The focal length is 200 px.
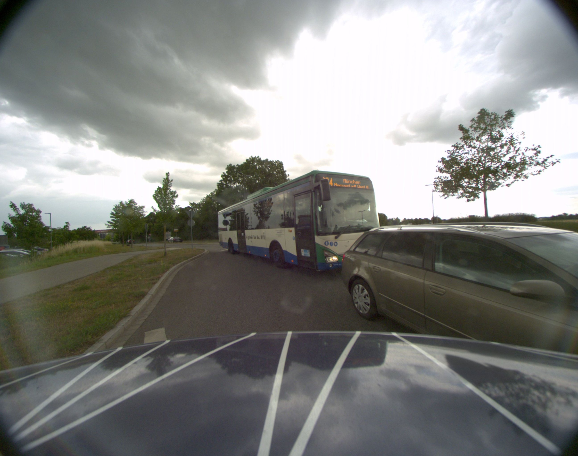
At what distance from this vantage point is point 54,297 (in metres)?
5.26

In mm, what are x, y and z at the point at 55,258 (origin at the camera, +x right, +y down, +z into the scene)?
(-16599, 2009, 14341)

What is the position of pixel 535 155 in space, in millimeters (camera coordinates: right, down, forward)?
(13977, -4238, 11560)

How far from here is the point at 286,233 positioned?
655 cm

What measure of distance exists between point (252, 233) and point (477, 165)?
709 inches

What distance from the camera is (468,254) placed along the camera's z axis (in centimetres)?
188

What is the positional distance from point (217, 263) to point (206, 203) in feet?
157

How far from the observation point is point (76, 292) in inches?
224

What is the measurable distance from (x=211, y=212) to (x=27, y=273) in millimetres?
38638

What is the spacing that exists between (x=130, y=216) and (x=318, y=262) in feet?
93.7

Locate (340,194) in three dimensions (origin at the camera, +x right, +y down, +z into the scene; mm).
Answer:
(1479, -1047, 5970)

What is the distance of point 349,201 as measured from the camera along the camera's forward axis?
6.03 meters

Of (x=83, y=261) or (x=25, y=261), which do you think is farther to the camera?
(x=25, y=261)

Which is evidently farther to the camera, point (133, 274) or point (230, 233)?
point (230, 233)

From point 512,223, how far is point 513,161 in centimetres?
442

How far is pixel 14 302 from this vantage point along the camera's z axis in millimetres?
5088

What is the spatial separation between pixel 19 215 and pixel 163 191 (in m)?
20.3

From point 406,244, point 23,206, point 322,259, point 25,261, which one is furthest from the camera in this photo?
point 23,206

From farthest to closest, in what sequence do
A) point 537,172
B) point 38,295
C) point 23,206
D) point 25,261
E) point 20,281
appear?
1. point 23,206
2. point 25,261
3. point 537,172
4. point 20,281
5. point 38,295

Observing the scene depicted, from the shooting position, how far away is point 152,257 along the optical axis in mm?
13504

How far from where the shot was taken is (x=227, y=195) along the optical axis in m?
36.2

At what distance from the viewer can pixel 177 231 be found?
49.5 meters

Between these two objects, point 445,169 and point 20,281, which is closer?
point 20,281
